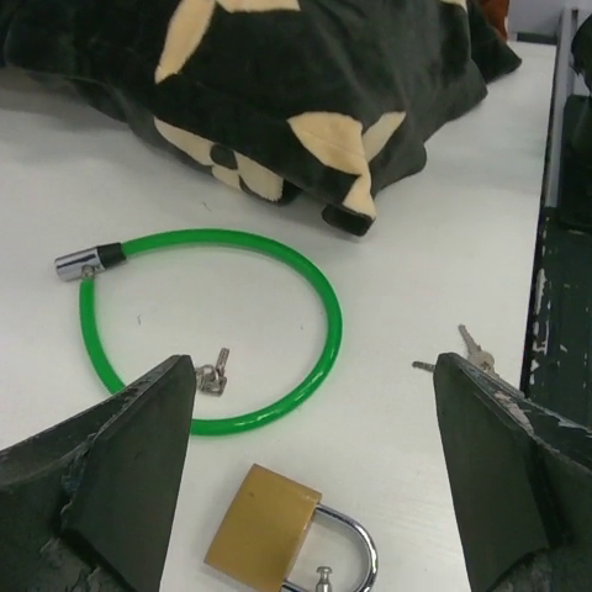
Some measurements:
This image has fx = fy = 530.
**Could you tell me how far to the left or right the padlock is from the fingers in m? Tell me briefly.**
Looks like 0.037 m left.

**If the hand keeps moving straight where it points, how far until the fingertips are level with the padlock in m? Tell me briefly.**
0.010 m in the pointing direction.

